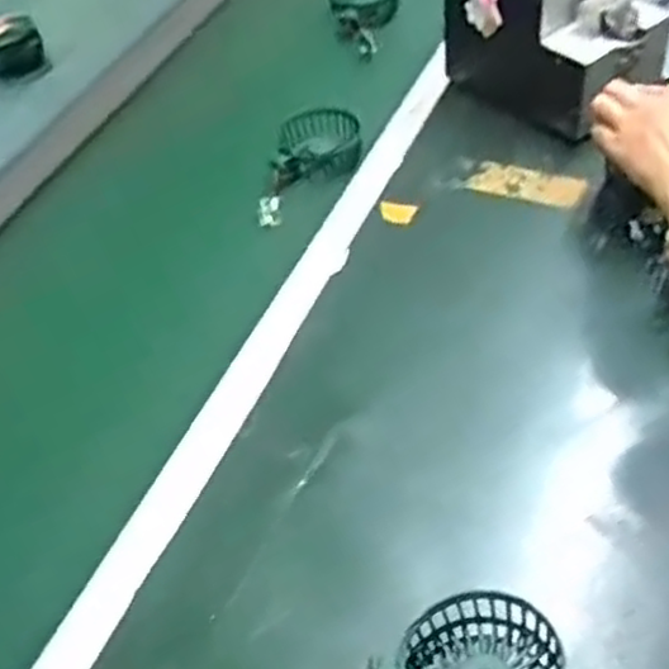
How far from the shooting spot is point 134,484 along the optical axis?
708mm

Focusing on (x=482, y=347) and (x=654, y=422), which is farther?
(x=482, y=347)

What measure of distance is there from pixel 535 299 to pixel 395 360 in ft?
0.46

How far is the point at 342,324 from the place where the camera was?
72.6 centimetres

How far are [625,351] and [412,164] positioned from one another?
0.30 metres

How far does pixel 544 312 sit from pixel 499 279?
5.2 centimetres

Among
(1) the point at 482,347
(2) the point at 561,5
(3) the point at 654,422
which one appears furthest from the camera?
(2) the point at 561,5

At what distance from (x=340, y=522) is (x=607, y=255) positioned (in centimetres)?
35.5

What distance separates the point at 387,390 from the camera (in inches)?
27.06

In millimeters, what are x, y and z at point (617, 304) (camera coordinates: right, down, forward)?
(238, -22, 728)

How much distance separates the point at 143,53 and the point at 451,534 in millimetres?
826

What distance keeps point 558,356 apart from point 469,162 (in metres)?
0.25

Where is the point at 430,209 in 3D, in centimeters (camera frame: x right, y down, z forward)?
(9.0, -10.9, 82.6)

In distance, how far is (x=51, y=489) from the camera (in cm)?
71.8

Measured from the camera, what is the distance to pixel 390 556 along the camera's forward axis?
583 mm

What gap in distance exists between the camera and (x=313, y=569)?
0.57 meters

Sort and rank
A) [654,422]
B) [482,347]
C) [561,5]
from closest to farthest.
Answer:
1. [654,422]
2. [482,347]
3. [561,5]

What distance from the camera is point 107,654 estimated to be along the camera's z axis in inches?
20.84

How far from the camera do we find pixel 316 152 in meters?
0.92

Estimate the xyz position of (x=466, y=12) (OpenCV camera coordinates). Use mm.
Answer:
(129, -297, 892)

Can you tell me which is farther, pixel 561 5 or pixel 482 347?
pixel 561 5

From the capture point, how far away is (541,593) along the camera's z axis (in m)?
0.53
